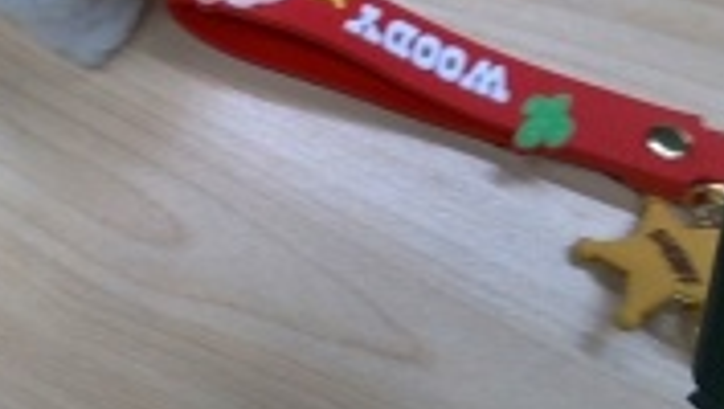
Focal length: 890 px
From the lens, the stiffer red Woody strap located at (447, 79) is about 6.6 in away.
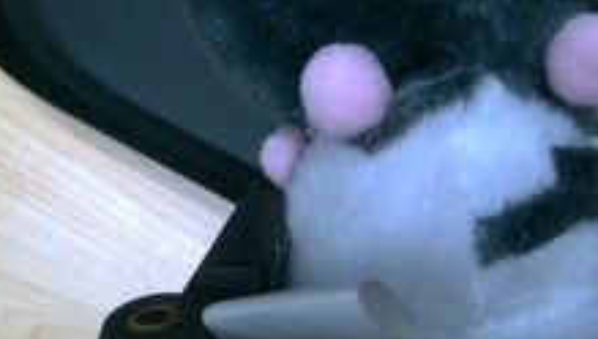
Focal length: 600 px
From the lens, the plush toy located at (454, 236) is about 2.3 in away.
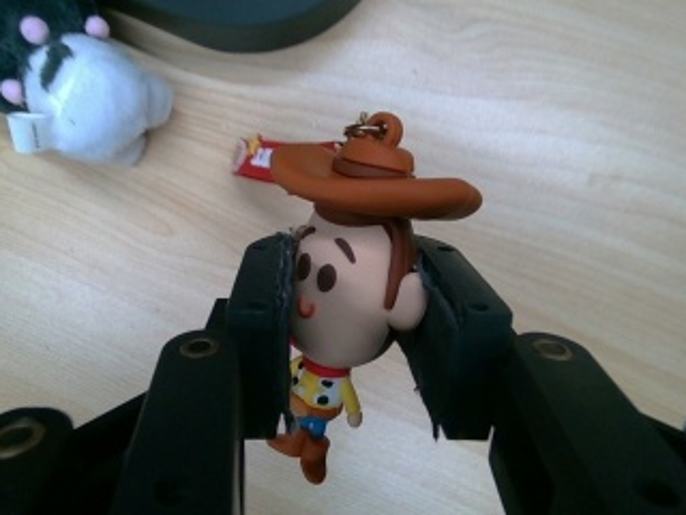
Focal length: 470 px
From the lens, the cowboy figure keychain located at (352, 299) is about 3.5 in away.
